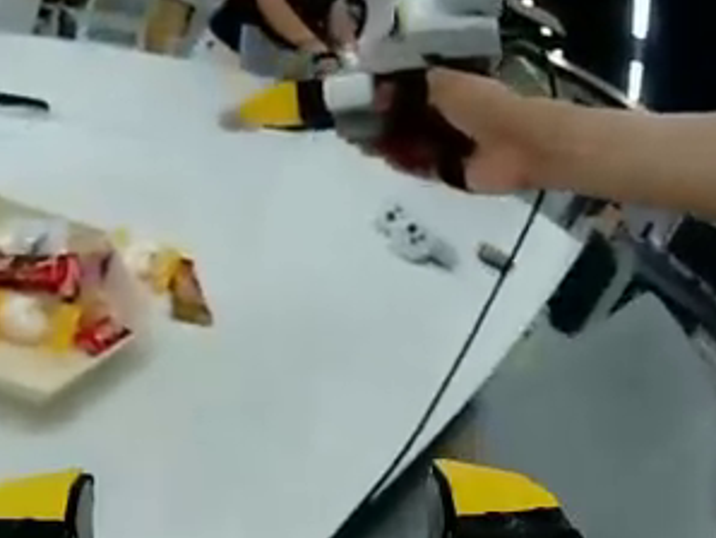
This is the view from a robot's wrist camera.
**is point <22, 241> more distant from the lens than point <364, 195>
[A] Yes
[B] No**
B

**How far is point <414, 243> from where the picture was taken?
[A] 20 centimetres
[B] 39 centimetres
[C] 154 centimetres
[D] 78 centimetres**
D

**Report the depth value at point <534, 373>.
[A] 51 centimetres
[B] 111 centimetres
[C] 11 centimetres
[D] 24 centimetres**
A

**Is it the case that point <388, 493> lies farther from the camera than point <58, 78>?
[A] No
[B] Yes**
A

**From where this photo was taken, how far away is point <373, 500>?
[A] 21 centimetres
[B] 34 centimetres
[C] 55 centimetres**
B

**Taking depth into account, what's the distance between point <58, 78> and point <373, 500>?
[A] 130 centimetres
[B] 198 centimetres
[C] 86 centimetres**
C

